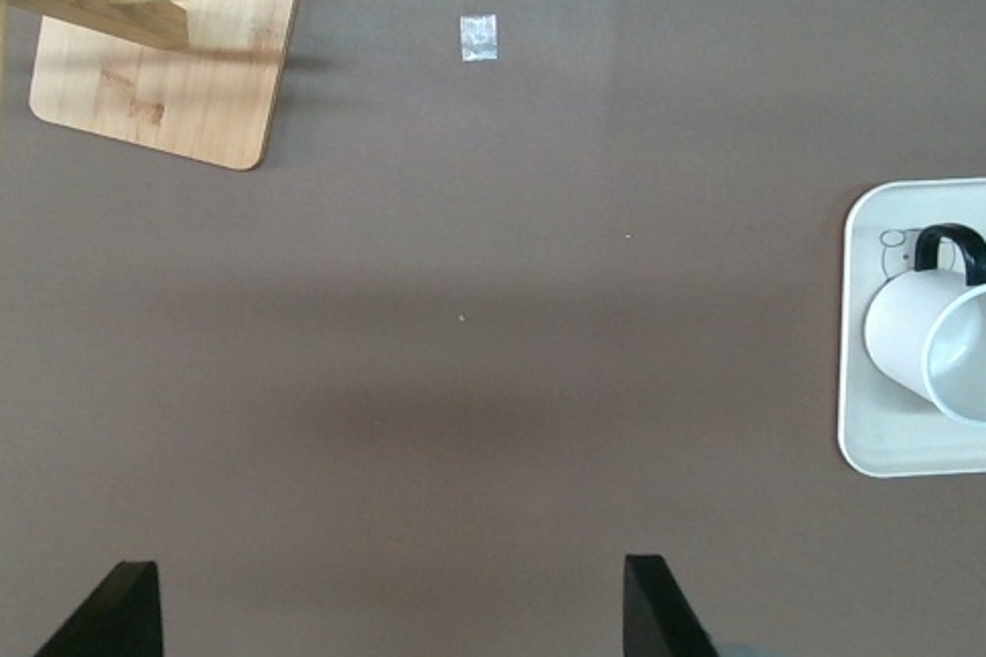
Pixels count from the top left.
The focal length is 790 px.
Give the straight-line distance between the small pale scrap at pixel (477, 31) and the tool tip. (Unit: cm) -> 43.7 cm
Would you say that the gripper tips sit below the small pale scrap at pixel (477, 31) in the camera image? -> yes
